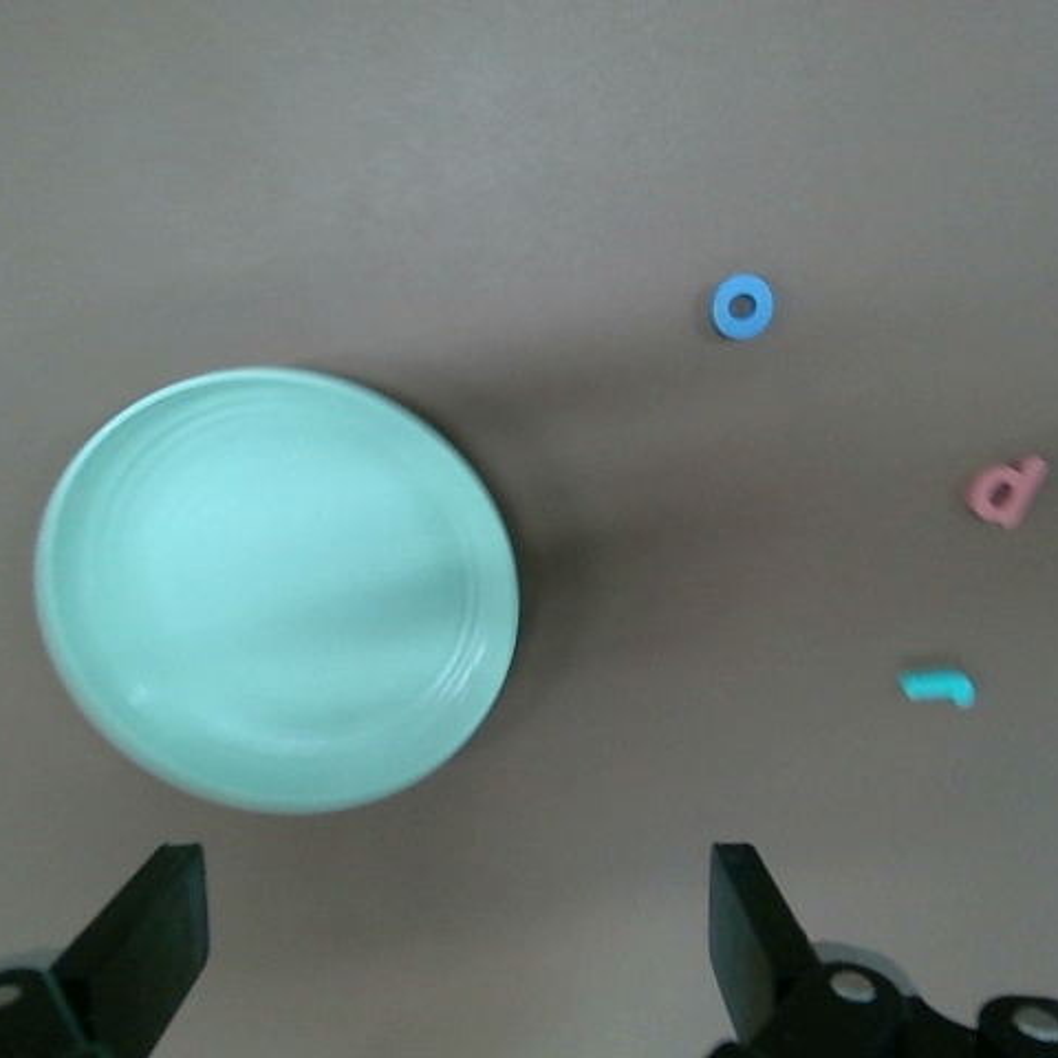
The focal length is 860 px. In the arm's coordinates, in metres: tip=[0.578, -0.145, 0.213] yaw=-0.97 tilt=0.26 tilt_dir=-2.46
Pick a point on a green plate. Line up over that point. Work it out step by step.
Green plate: pixel (278, 571)
Going straight down, the gripper lands at: (476, 524)
Gap right in the picture ≈ -0.088 m
Gap up in the picture ≈ -0.026 m
Picture right, in the arm's axes = (cos(yaw), sin(yaw)) = (cos(-0.97), sin(-0.97)) = (0.565, -0.825)
Picture up, in the arm's axes = (-sin(yaw), cos(yaw)) = (0.825, 0.565)
Move = gap right × picture right + gap up × picture up = -0.088 × (0.565, -0.825) + (-0.026) × (0.825, 0.565) = (-0.071, 0.058) m
Target = tip + move = (0.578, -0.145) + (-0.071, 0.058) = (0.507, -0.087) m
Distance to move = √((-0.071)² + 0.058²) = 0.092 m
Lined up before moving (within 0.02 m)? 0.092 ≥ 0.02, so no
